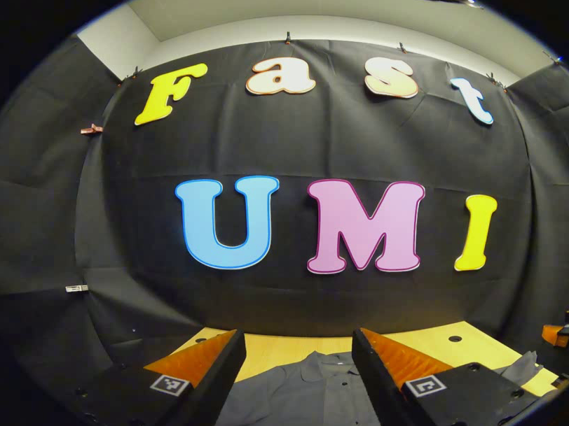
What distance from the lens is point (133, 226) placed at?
0.717 m

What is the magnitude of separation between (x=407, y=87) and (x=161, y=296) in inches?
50.91

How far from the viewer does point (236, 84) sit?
68.9 centimetres

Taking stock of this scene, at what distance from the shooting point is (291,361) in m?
0.551

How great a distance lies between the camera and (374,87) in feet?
2.027

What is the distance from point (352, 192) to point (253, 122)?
407 mm

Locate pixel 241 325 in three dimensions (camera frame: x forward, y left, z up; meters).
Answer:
(0.743, 0.173, -0.481)

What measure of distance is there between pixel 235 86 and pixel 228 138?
0.255 metres

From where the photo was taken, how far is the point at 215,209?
68.6 centimetres

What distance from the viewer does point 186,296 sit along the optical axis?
0.742 meters

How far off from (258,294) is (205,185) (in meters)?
0.445

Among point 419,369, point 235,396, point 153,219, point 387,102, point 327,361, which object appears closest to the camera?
point 419,369

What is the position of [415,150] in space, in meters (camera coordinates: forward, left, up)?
(0.609, -0.415, 0.242)

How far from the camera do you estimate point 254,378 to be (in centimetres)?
44.8

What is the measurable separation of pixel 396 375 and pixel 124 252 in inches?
38.05

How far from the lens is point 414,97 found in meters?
0.594

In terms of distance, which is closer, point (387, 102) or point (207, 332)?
point (387, 102)

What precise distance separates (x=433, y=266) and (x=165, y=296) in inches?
39.30

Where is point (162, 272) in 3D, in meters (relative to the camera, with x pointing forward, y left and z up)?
(0.718, 0.459, -0.238)

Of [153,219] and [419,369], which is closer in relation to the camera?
[419,369]

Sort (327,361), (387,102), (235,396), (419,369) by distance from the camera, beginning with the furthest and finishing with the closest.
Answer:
1. (387,102)
2. (327,361)
3. (235,396)
4. (419,369)

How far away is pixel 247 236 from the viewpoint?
2.227 feet

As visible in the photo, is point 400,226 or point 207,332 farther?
point 207,332
